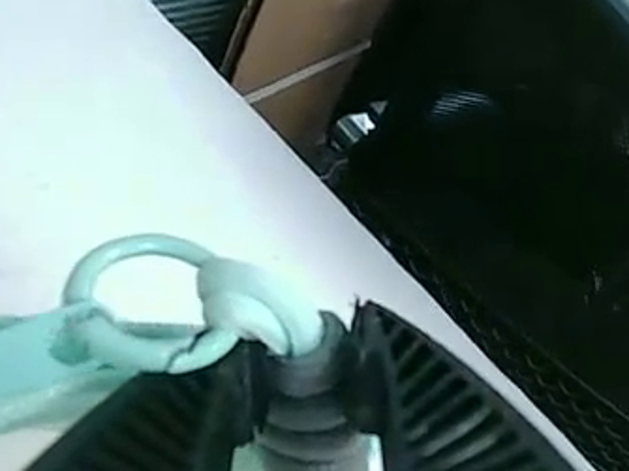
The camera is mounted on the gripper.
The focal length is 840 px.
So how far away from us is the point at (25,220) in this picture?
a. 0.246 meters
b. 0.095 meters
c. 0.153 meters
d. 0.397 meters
d

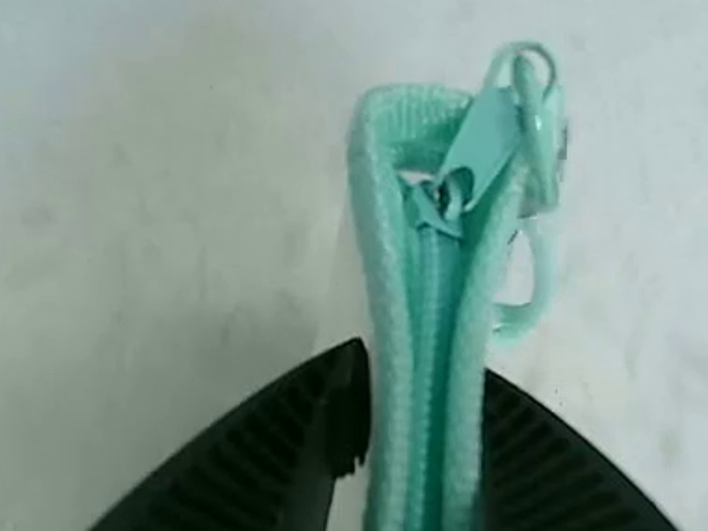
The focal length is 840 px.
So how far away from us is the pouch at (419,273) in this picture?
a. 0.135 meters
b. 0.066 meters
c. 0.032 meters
a

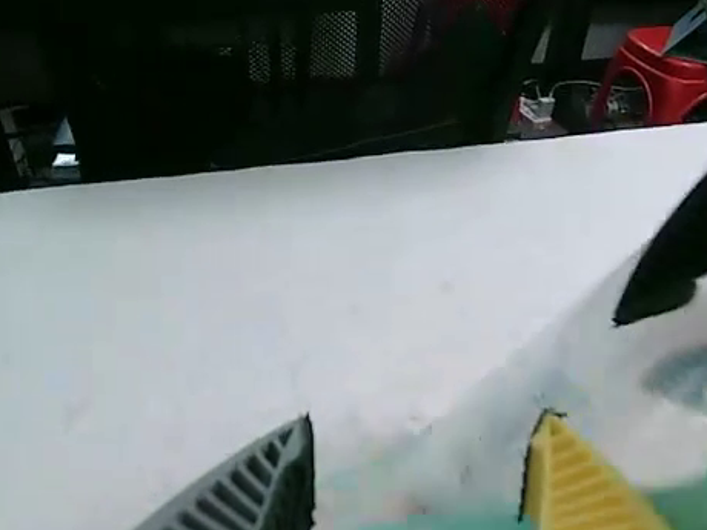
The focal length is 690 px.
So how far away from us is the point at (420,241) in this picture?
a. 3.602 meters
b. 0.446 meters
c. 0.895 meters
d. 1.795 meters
b

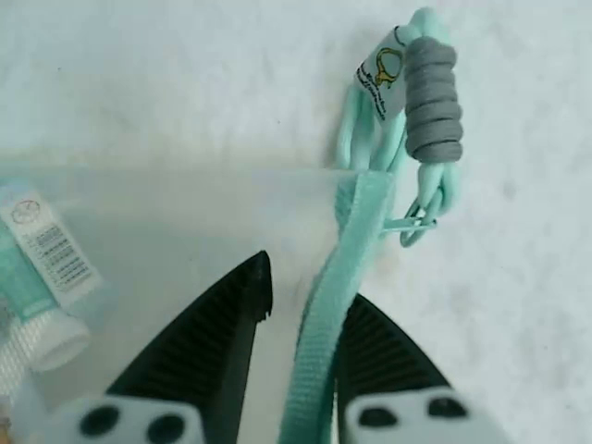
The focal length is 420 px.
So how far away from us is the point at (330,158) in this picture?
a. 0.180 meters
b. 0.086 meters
a

